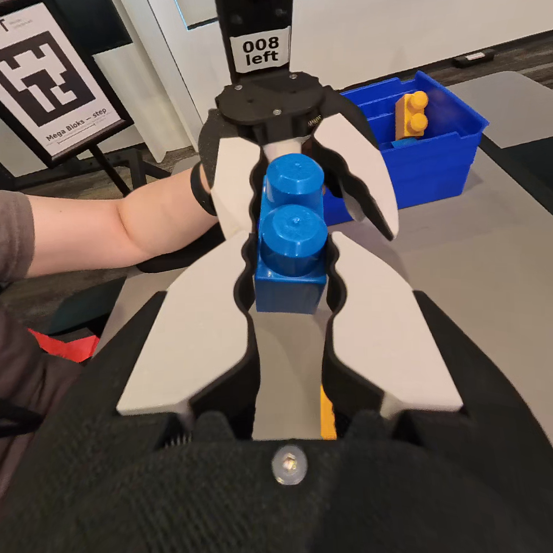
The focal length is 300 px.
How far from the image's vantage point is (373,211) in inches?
6.27

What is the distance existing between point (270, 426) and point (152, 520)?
10.14 inches

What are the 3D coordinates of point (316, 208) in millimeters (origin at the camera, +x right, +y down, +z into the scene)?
(21, -33, 143)

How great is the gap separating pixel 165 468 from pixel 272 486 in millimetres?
18

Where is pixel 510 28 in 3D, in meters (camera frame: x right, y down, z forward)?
(1.902, -2.011, 2.179)

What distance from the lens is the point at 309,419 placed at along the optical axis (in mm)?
279

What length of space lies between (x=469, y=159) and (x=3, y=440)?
60.5cm

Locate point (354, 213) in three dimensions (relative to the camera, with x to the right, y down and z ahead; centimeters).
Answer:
(5.7, -4.6, 21.0)

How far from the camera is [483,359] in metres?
0.071

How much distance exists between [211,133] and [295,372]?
22.9 cm

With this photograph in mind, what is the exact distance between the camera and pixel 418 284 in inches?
12.95

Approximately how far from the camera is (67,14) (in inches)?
41.26

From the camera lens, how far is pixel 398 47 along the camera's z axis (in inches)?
90.00

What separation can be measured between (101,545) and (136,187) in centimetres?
166.0

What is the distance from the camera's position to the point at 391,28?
2.199m

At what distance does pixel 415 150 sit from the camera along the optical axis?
0.330 m

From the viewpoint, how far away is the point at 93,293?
2.154 ft

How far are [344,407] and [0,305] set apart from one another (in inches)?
19.08
